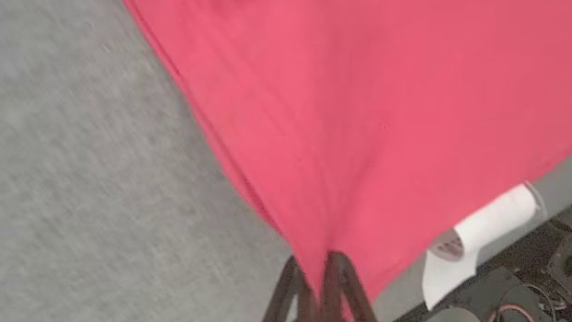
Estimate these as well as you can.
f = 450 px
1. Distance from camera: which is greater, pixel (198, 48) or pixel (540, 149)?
Pixel (540, 149).
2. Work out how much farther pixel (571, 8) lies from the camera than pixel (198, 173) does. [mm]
29 millimeters.
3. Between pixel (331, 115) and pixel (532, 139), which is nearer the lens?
Pixel (331, 115).
